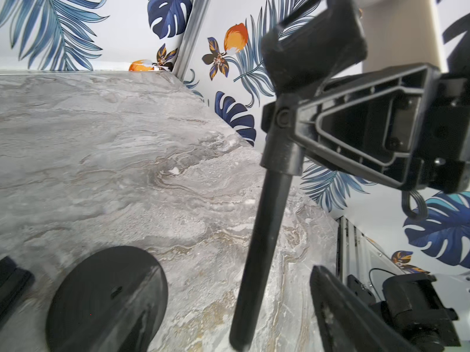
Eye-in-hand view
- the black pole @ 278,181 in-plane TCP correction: right 2.2 centimeters, then up 3.2 centimeters
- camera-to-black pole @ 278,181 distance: 10.8 centimeters
